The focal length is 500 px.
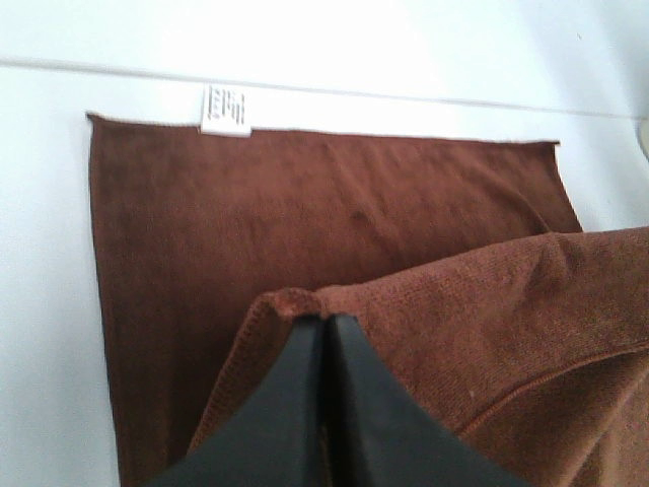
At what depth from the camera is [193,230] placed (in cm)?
24.4

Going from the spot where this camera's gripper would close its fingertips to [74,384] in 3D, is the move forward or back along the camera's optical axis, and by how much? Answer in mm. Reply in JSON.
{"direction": "forward", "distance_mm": 77}

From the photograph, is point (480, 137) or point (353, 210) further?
point (480, 137)

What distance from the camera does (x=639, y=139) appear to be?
1.573ft

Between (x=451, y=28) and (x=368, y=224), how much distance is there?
21.7 centimetres

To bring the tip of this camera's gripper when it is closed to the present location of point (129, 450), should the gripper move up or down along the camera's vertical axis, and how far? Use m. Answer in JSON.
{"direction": "down", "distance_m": 0.057}

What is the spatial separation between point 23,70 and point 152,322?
5.39 inches

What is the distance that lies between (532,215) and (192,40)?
0.846 ft

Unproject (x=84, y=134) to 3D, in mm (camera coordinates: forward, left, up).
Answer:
(242, 114, 42)

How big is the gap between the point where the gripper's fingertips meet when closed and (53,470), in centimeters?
13.0

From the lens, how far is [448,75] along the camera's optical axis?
38.7 cm

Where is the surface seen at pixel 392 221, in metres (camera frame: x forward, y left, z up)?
(0.303, -0.043, 0.000)

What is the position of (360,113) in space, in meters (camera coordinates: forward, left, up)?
(0.329, -0.025, 0.071)

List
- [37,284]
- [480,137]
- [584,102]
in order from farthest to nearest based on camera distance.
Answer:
[584,102]
[480,137]
[37,284]

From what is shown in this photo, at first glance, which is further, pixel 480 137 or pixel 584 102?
pixel 584 102

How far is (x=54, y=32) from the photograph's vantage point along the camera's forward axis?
25.7 centimetres

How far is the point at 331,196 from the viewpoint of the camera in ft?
0.952

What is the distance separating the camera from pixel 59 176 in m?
0.228

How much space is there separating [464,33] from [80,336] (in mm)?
367

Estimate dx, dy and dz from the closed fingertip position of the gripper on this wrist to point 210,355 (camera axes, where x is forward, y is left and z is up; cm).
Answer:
(10.2, 5.0, -2.8)

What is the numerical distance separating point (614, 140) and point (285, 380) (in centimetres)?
46.9

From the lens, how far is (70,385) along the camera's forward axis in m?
0.197

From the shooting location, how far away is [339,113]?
0.321 m

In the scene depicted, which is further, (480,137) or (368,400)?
(480,137)

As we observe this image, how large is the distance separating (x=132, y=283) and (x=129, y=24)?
0.487ft

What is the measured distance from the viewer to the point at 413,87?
363 millimetres

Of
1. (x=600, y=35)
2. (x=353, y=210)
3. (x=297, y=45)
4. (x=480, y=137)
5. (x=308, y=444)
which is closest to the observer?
(x=308, y=444)
